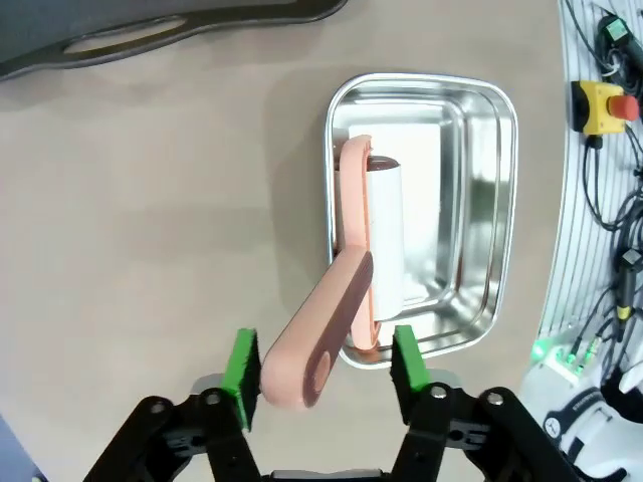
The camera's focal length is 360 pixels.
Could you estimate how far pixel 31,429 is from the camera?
~10.1 inches
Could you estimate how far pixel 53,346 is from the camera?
~9.4 inches
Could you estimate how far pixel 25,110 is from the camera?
~7.1 inches
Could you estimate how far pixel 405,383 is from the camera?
~4.4 inches
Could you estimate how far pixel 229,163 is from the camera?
~9.0 inches
